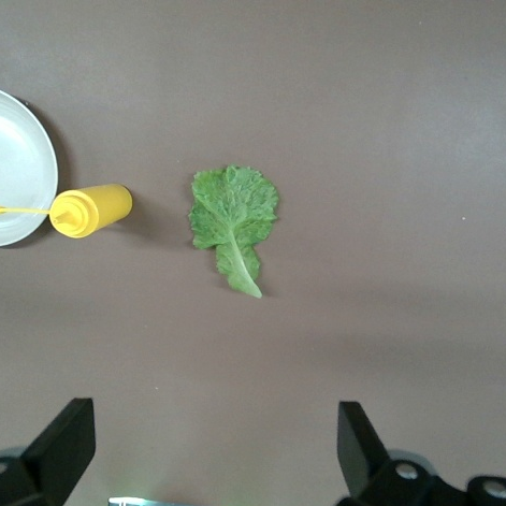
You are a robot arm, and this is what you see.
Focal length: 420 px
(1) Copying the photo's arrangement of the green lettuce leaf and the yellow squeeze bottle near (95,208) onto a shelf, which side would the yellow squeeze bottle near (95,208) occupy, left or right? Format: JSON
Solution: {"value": "left"}
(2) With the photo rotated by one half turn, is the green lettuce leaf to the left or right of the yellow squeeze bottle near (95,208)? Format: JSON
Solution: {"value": "left"}
